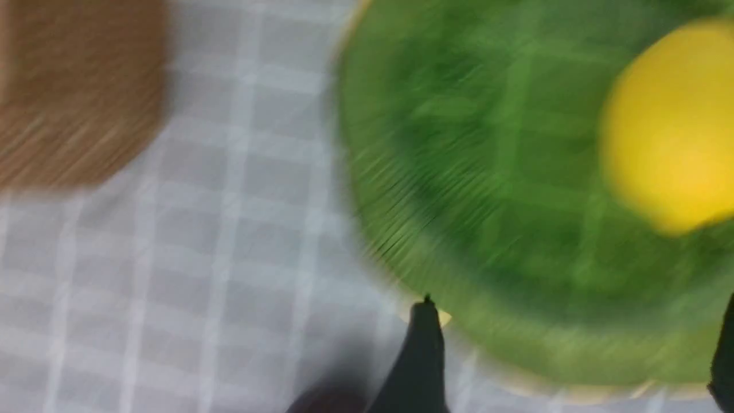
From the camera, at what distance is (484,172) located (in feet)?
0.901

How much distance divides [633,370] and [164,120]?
0.282m

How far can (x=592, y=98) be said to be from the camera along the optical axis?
0.868ft

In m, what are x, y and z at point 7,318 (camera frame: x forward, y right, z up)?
(0.339, -0.241, -0.066)

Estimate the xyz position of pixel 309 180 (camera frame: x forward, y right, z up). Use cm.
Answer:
(29.9, -4.0, 2.0)

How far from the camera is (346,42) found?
24.3cm

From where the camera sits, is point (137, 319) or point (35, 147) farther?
point (137, 319)

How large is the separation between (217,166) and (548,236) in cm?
19.2

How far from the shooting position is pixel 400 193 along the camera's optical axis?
0.273m

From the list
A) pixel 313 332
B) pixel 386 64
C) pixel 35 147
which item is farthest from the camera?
pixel 313 332

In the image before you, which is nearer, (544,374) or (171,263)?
(544,374)

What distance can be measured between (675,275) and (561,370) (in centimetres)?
7.6

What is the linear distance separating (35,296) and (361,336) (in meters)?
0.214

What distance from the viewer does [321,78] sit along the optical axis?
29.6 centimetres

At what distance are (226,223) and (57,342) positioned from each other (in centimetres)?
14.1

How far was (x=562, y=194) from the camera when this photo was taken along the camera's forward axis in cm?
27.0

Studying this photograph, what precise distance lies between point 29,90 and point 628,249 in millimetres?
279

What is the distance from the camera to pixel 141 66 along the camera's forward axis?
0.274 m

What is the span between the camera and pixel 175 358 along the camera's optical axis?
12.36 inches

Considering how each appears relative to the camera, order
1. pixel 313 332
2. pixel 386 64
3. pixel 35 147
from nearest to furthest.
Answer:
pixel 35 147 < pixel 386 64 < pixel 313 332

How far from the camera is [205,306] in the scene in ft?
1.017

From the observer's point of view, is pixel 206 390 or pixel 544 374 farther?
pixel 206 390

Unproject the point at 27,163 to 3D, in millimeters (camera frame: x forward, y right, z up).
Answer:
(229, -154, 23)
